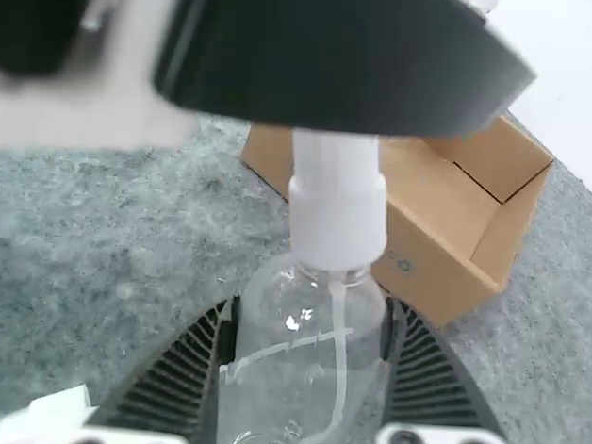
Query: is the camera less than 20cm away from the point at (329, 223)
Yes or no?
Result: yes
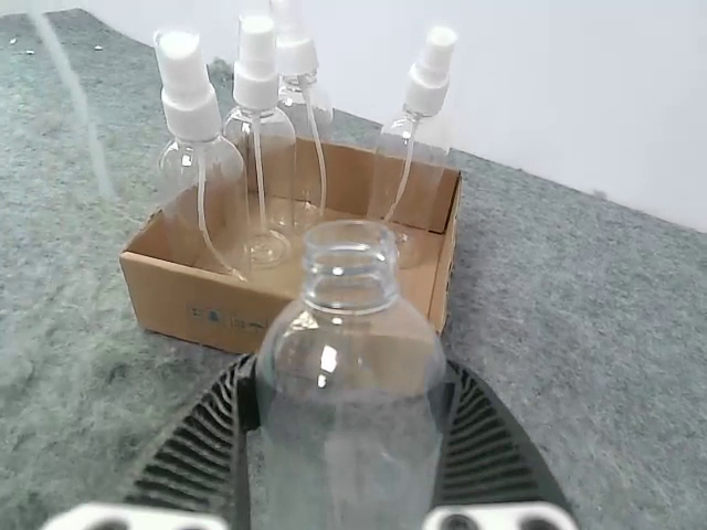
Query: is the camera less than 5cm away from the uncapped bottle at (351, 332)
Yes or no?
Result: no
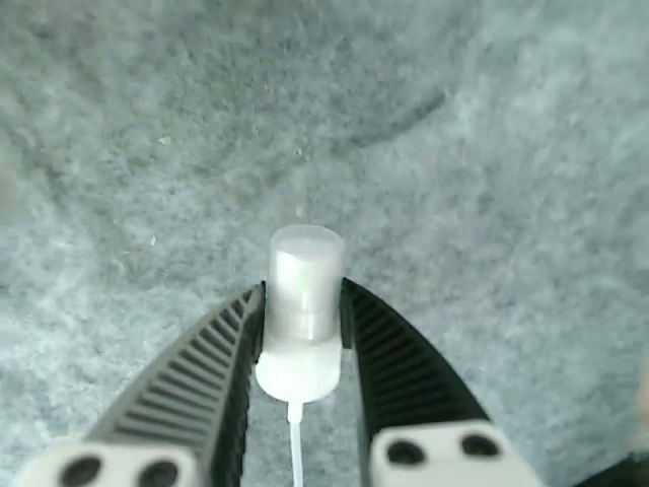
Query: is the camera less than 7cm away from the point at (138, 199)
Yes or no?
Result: no
